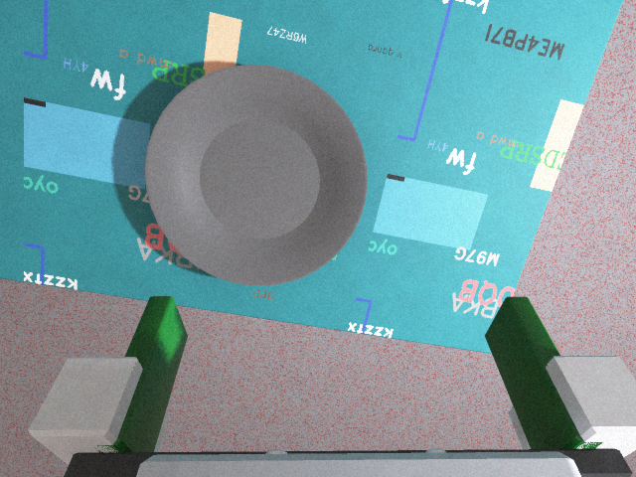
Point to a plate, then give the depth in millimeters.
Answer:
(255, 175), 378 millimeters

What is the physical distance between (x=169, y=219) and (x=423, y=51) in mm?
302

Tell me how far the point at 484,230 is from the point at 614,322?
1.555 m

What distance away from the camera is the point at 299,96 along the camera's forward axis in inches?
13.70

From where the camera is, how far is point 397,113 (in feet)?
1.230

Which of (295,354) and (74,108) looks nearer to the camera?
(74,108)

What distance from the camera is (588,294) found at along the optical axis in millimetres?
1474

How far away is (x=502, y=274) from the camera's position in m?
0.433

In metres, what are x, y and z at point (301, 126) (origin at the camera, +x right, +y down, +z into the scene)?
(-0.016, -0.111, 0.365)

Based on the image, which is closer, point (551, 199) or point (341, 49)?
point (341, 49)

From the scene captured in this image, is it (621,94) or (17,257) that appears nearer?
(17,257)

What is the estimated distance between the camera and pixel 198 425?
151.8 cm

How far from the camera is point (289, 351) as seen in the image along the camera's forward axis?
1452mm

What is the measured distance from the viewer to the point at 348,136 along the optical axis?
35.7cm

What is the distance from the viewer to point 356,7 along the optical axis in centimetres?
34.6

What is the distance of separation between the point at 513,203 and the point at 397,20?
22.8 cm

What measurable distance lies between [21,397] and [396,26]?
5.995 ft

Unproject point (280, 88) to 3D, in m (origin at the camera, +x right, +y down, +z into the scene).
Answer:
(-0.035, -0.140, 0.345)
